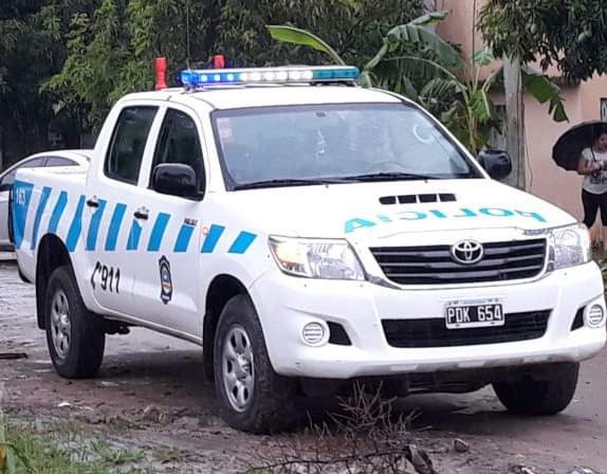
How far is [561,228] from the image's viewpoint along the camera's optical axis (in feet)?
25.8

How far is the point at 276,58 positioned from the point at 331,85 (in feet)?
36.7

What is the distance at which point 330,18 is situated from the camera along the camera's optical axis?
68.1 feet

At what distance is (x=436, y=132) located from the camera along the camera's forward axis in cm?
912

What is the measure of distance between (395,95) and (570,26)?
4264 millimetres

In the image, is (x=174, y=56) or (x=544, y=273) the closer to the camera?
(x=544, y=273)

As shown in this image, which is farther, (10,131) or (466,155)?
(10,131)

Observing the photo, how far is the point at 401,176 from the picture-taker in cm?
852

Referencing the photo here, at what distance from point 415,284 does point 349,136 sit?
5.49ft

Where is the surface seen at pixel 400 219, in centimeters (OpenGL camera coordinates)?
(50, 9, -759)

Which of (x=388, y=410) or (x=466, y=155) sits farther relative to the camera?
(x=466, y=155)

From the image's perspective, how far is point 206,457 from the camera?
7.34 m

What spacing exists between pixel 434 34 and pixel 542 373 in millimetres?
11019

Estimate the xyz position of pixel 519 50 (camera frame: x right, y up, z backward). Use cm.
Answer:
(206, 178, -1394)

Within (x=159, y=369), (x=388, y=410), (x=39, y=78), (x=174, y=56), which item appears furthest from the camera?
(x=39, y=78)

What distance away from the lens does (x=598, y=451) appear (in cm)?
762

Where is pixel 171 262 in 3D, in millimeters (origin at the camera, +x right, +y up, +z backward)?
(-779, -153, -8648)

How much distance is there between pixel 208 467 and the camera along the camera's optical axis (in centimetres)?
711

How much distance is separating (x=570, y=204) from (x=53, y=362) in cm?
1168

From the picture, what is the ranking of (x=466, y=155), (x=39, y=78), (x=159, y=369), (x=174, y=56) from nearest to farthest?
(x=466, y=155)
(x=159, y=369)
(x=174, y=56)
(x=39, y=78)

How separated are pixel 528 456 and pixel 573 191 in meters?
13.5

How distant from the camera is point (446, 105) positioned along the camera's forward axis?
18734 mm

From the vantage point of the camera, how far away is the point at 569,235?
7895mm
